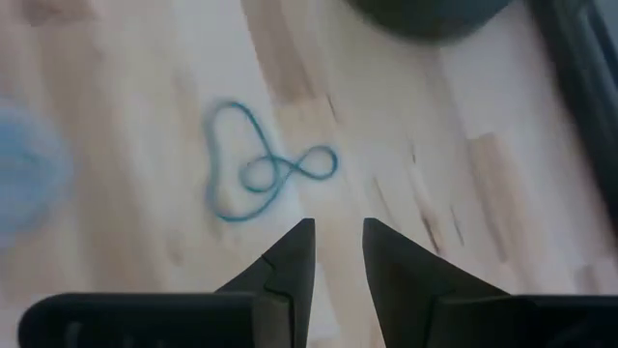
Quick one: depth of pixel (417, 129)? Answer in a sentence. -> The depth of pixel (417, 129) is 23.0 centimetres.
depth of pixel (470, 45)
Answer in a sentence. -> Measured from the camera, pixel (470, 45) is 24.7 centimetres away.
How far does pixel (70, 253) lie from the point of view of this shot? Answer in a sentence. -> In this image, the depth of pixel (70, 253) is roughly 18.1 centimetres.
